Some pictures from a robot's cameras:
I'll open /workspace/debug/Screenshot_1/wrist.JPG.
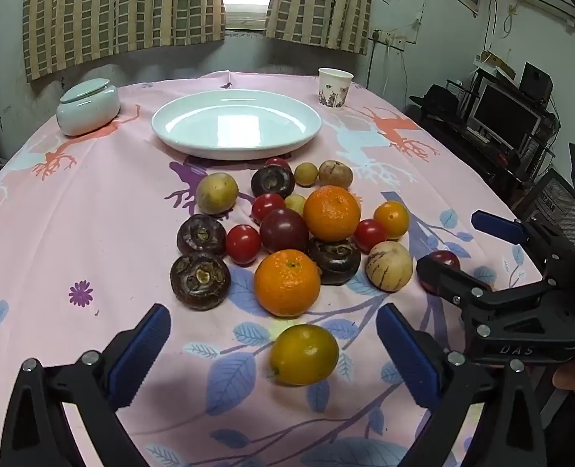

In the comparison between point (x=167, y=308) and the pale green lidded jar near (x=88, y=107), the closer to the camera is point (x=167, y=308).
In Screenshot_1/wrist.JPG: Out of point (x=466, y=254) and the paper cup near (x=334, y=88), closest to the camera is point (x=466, y=254).
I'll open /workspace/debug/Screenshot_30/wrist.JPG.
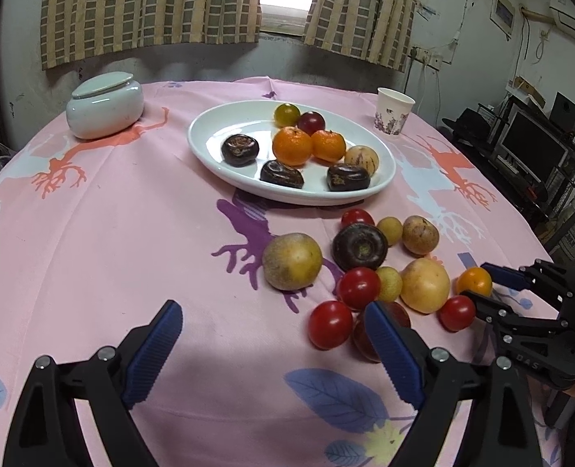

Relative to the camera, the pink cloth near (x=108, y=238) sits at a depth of 17.3cm.
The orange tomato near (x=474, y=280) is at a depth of 17.6cm.
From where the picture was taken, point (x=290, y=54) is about 83.7cm away.
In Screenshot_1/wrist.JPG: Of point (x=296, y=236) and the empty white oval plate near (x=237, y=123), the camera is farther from the empty white oval plate near (x=237, y=123).
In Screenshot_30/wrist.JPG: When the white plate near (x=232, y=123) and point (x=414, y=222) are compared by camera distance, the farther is the white plate near (x=232, y=123).
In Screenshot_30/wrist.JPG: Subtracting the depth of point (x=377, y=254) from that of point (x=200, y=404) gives -7.2cm.
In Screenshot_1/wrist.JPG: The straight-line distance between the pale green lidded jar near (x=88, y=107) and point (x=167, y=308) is 40.1cm.
